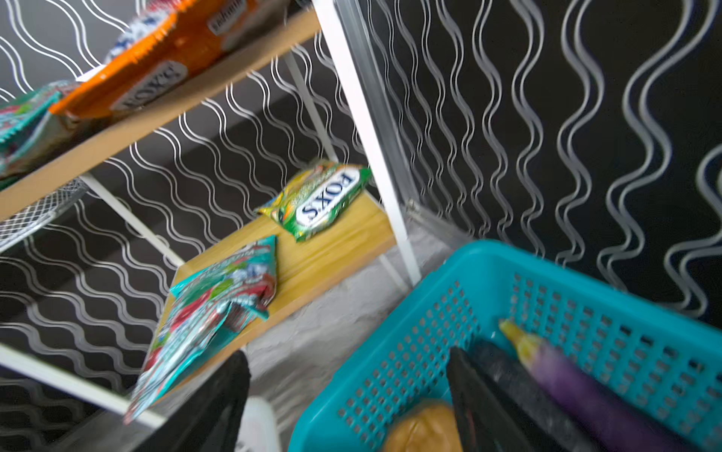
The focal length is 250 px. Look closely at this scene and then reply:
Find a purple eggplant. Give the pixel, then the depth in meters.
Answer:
(586,388), 0.202 meters

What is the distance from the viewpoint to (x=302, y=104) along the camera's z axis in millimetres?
450

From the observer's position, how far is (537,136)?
0.236 m

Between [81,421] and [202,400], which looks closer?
[202,400]

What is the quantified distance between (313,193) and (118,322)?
0.473 metres

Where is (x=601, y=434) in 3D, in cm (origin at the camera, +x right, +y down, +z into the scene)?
(18.5, 14.7, 18.4)

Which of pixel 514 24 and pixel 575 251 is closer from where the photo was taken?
pixel 514 24

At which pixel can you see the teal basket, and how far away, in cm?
[429,313], 25.2 cm

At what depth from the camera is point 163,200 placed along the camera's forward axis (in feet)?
1.396

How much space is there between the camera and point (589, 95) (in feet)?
0.600

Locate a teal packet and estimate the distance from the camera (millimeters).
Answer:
(219,305), 196 millimeters

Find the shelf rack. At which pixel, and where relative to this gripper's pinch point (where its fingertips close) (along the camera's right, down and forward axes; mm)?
(332, 250), offset (-16, -21, 168)

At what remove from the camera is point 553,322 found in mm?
227

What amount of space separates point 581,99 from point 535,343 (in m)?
0.197

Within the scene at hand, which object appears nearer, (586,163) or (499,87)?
(586,163)

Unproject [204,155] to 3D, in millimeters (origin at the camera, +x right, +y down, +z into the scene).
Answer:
(-242, -101, 423)

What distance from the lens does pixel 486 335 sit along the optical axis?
28.2 centimetres

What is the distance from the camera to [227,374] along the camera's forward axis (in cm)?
8.0

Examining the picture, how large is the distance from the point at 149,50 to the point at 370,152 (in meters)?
0.134

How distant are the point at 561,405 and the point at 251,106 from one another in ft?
1.677

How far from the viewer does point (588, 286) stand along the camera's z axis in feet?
0.630
